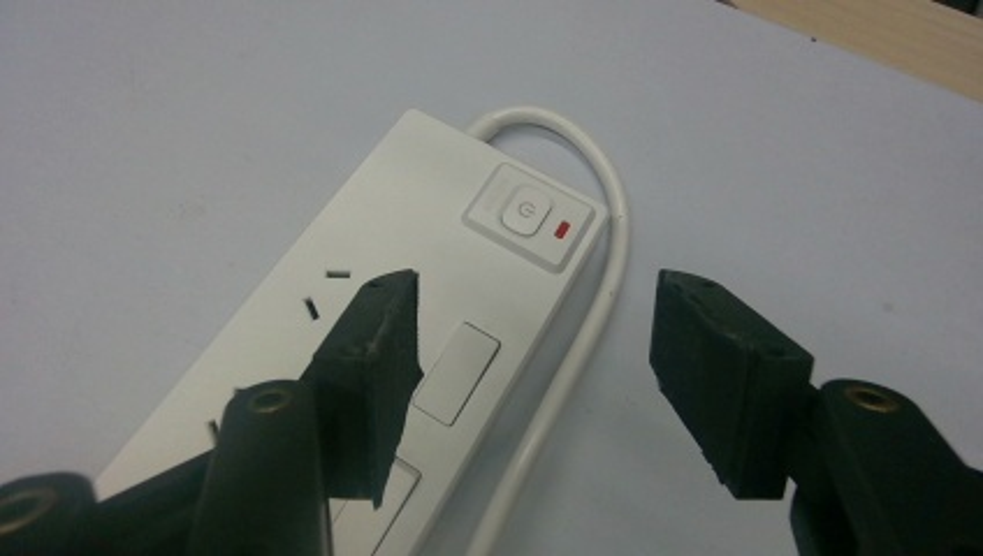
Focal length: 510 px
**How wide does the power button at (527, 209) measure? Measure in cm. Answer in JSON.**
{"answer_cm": 1.3}

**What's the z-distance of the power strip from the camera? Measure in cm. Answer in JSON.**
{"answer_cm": 17.0}

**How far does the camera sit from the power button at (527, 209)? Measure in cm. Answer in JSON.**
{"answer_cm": 16.9}

